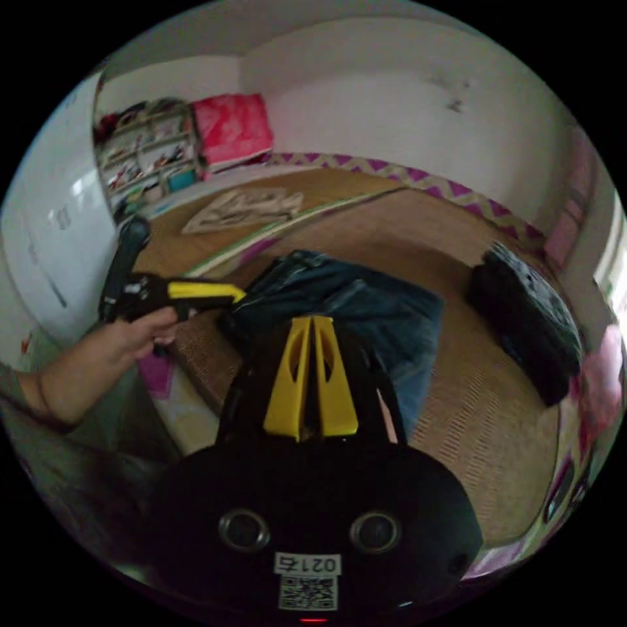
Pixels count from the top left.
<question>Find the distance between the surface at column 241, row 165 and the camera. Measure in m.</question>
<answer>2.194 meters</answer>
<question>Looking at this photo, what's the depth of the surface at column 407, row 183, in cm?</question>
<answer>161.1 centimeters</answer>
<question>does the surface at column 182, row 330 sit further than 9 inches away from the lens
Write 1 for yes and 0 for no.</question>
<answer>1</answer>
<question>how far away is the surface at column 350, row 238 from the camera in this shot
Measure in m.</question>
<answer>0.644 meters</answer>
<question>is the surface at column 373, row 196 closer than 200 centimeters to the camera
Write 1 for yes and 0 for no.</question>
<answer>1</answer>
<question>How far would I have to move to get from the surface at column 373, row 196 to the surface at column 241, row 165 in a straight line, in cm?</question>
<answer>250.4 centimeters</answer>
